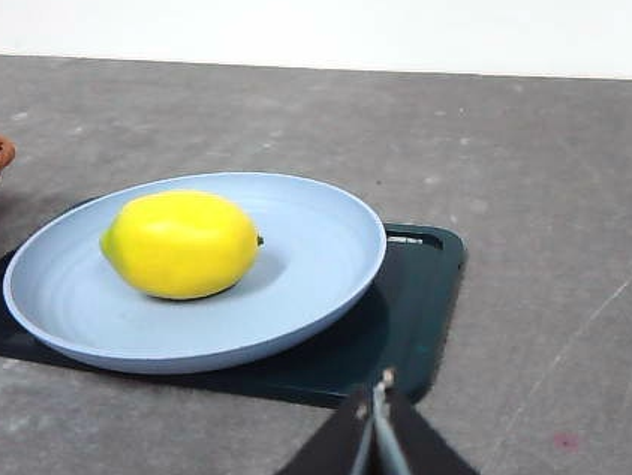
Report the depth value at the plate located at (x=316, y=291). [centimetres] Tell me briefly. Looking through the camera, the plate located at (x=316, y=291) is about 36.4 centimetres away.
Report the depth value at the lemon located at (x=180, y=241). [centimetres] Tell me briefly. Looking through the camera, the lemon located at (x=180, y=241) is about 34.1 centimetres away.
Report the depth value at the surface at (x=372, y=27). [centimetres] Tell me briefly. Looking through the camera, the surface at (x=372, y=27) is about 73.9 centimetres away.
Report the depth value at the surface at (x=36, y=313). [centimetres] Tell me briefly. Looking through the camera, the surface at (x=36, y=313) is about 34.8 centimetres away.
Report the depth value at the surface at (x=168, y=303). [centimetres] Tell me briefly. Looking through the camera, the surface at (x=168, y=303) is about 36.9 centimetres away.
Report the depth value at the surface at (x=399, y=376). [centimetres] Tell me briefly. Looking through the camera, the surface at (x=399, y=376) is about 30.9 centimetres away.
